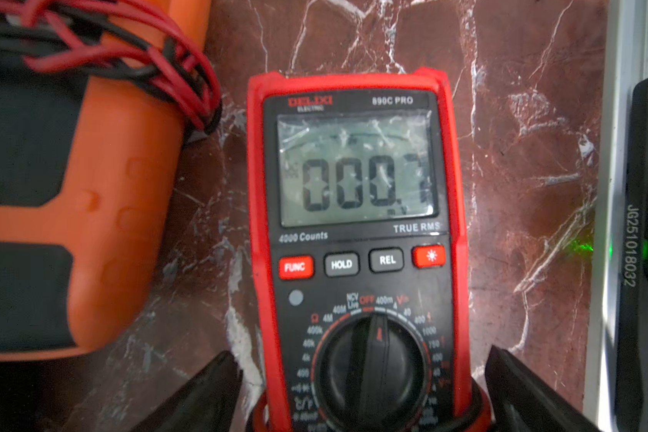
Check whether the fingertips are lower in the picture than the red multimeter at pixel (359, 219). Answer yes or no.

Yes

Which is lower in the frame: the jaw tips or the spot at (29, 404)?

The spot at (29, 404)

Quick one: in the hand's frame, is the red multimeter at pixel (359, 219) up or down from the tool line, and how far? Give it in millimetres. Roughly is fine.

Up 46 mm

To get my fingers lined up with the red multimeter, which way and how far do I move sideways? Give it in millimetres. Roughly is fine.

Left 1 mm

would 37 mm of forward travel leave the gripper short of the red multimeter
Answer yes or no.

No

